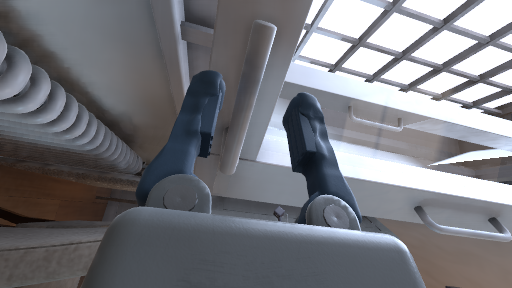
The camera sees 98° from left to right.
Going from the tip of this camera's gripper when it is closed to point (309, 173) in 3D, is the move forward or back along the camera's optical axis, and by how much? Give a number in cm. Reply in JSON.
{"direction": "back", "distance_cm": 2.3}

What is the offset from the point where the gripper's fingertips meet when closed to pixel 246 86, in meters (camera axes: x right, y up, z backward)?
(-0.005, 0.008, -0.002)

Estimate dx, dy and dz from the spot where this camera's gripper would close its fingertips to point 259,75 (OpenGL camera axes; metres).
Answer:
(0.002, 0.014, 0.001)

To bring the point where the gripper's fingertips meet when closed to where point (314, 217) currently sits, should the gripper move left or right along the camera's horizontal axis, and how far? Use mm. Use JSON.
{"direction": "right", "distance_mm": 19}

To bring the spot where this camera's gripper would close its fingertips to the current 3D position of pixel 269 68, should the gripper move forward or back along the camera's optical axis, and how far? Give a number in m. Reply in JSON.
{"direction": "forward", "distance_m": 0.041}

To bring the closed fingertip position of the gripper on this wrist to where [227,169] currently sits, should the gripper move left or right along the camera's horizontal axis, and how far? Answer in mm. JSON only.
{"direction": "left", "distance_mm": 20}

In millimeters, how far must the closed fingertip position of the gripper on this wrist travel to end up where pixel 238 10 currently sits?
63

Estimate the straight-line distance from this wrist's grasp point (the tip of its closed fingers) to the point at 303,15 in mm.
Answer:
69

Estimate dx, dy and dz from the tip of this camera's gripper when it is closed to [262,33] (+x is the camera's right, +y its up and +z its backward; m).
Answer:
(0.003, 0.030, 0.014)

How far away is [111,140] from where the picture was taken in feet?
1.867

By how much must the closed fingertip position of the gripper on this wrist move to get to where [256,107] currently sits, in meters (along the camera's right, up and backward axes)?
(0.000, 0.006, -0.060)

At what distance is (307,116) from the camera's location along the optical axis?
0.109 meters

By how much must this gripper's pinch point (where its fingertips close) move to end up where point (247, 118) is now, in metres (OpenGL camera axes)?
(-0.005, -0.008, -0.016)

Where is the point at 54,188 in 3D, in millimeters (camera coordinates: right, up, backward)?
(-1459, -322, -1615)

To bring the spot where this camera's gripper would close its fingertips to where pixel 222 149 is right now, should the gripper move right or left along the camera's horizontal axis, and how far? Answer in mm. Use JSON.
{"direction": "left", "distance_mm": 25}

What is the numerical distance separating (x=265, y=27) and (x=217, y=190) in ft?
0.471

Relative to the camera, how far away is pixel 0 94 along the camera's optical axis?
264 millimetres

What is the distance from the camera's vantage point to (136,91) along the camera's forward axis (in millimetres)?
425
